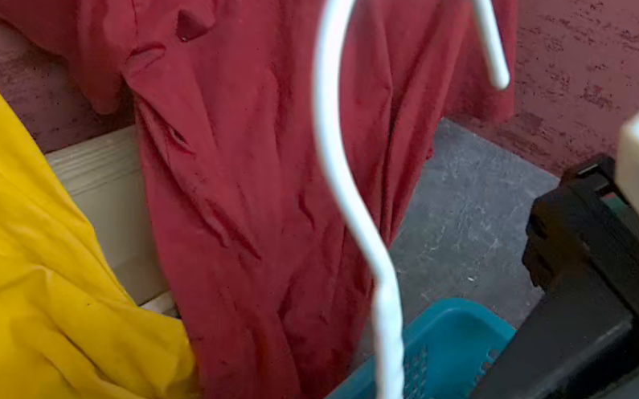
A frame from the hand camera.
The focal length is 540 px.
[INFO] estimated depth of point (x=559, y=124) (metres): 0.770
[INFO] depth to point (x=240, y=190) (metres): 0.508
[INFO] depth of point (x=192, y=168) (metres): 0.460
